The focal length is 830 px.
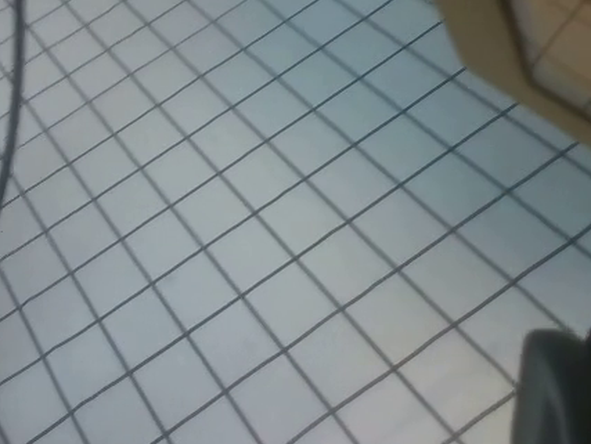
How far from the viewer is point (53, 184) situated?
0.61 m

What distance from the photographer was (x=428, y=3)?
2.013ft

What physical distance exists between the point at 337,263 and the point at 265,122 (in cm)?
13.9

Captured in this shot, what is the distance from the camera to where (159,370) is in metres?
0.48

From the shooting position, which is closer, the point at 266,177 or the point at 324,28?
the point at 266,177

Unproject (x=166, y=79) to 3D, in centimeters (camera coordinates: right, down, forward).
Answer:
(-10.0, -11.1, 64.5)

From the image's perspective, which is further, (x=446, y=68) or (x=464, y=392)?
(x=446, y=68)

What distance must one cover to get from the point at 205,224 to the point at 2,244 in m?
0.16

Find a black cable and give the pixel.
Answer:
[4, 168]

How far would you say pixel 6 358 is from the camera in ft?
1.71

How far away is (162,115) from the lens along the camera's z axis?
2.038 feet

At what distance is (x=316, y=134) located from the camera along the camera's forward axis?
0.56 metres

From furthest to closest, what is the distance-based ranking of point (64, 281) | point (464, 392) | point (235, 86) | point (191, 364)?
point (235, 86) > point (64, 281) > point (191, 364) > point (464, 392)

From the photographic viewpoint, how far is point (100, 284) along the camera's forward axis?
1.756 feet

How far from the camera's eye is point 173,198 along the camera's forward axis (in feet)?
1.85

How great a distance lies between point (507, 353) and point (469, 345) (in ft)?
0.06

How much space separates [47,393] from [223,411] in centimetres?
11.6

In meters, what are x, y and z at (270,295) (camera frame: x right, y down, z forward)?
(-0.015, 0.043, 0.492)
